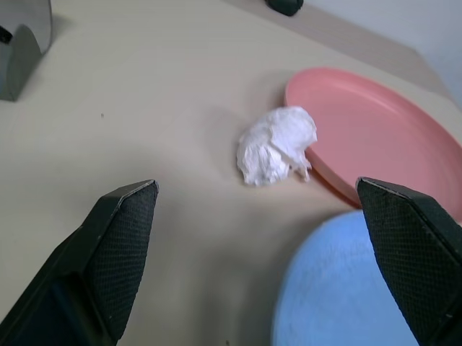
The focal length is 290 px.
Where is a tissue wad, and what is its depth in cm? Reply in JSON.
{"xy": [273, 145], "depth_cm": 19.4}
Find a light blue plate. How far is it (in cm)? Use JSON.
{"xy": [336, 302], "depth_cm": 15.3}
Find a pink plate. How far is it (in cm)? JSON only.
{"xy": [422, 151], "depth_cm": 30.1}
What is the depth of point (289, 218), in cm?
19.5
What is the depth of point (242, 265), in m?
0.16
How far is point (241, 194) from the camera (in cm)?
19.8
